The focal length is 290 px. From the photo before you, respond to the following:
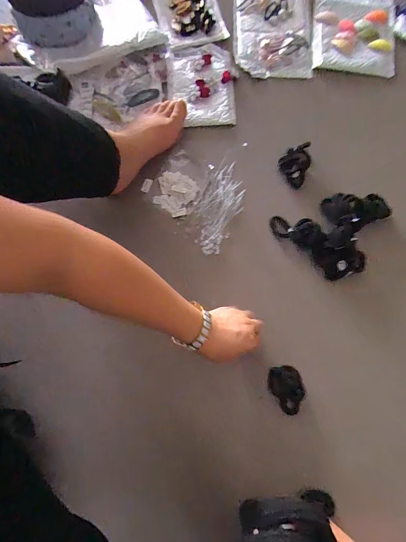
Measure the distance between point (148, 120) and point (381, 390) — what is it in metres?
0.574

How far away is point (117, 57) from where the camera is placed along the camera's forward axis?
56.2 centimetres

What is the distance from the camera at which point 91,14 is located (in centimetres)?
60.9

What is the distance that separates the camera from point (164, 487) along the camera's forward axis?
38.2cm

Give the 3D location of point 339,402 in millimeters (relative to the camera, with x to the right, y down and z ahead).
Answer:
(203, 197, 418)

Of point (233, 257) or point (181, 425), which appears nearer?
point (181, 425)

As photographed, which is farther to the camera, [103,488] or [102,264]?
[103,488]

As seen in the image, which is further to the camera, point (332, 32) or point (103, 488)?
point (332, 32)

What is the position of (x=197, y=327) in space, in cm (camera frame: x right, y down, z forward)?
(-0.7, 6.8, 33.5)

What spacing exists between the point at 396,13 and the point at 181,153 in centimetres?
55.3

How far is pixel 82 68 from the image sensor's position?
1.811ft

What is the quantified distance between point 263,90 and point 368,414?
1.952 ft

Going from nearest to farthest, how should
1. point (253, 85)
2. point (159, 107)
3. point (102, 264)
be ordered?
point (102, 264), point (159, 107), point (253, 85)

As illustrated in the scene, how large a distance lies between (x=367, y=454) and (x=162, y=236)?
0.451 metres

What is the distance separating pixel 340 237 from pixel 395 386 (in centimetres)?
24.3

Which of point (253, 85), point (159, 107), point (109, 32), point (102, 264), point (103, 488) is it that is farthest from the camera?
point (109, 32)

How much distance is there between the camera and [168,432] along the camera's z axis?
422 millimetres

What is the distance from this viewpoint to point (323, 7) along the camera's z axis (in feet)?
2.039

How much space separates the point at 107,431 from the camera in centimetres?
41.5

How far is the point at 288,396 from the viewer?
42.0 centimetres

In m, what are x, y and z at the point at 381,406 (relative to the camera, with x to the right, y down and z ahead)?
(0.267, 0.204, 0.420)

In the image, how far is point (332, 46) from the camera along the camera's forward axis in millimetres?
592

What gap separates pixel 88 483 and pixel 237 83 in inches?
28.10
